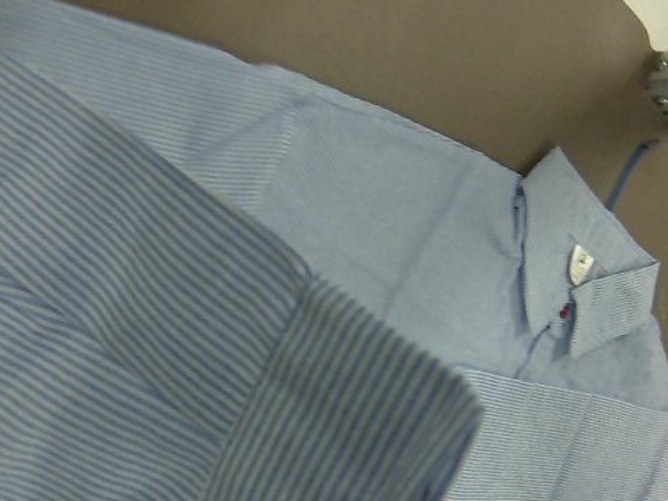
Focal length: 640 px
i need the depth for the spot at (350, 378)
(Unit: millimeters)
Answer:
142 mm.
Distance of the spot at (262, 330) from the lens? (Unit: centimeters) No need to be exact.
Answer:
15 cm.
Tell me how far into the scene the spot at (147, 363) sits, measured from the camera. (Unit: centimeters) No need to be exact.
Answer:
16 cm.
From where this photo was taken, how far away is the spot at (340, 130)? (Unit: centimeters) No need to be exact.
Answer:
34 cm.
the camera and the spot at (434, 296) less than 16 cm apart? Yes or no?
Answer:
No.
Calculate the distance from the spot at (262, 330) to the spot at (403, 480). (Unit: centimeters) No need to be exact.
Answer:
5 cm.
